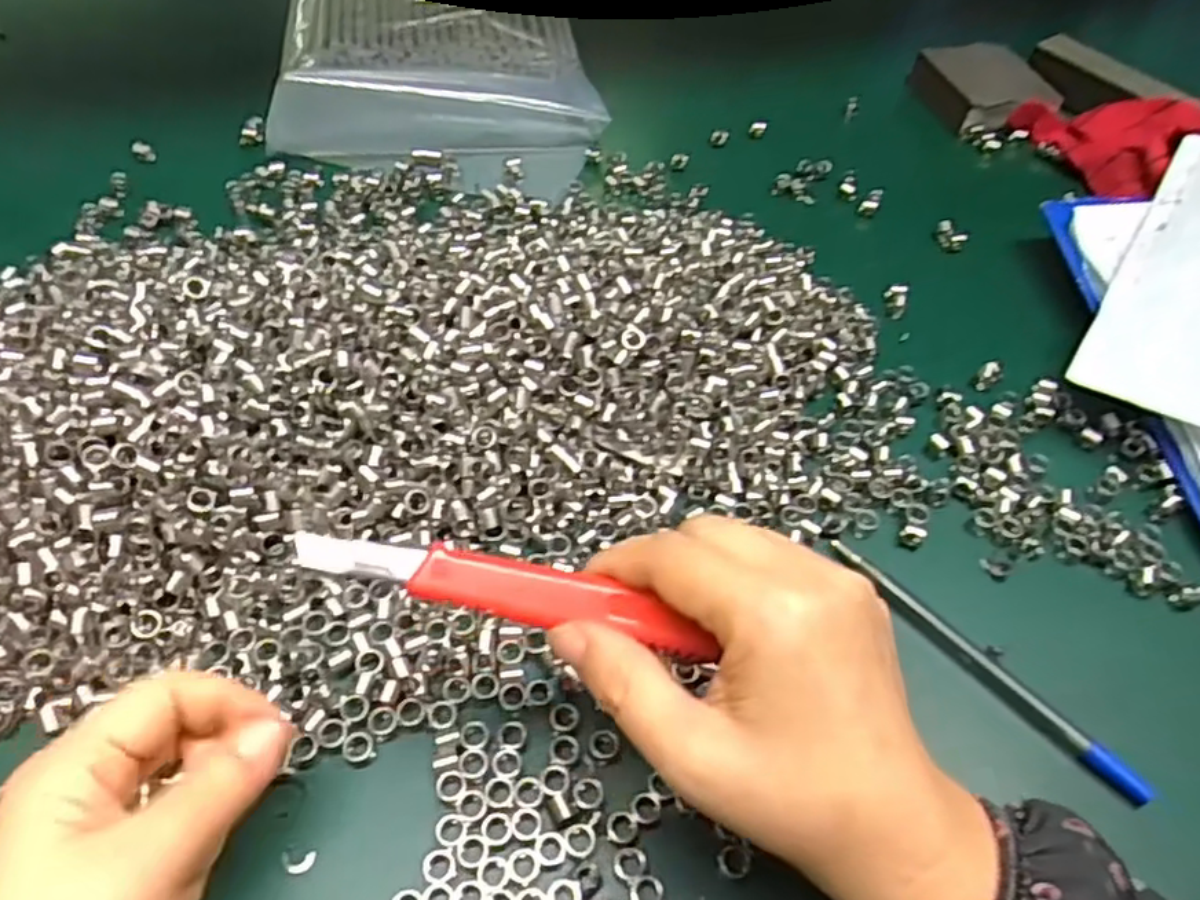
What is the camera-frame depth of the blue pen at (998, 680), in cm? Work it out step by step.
Opposite edges: (830, 544), (1149, 800)
Real size across the line of sight ≈ 16.2 cm
Size in the image = sqrt((1149 - 830)^2 + (800 - 544)^2) = 409 px
Focal length ≈ 840 px
Depth = focal length * real size / size in the image = 840 * 16.2 / 409 = 33.3 cm
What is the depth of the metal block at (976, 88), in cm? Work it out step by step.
Opposite edges: (908, 79), (1062, 101)
Real size across the line of sight ≈ 11.1 cm
Size in the image = sqrt((1062 - 908)^2 + (101 - 79)^2) = 156 px
Depth = focal length * real size / size in the image = 840 * 11.1 / 156 = 59.8 cm
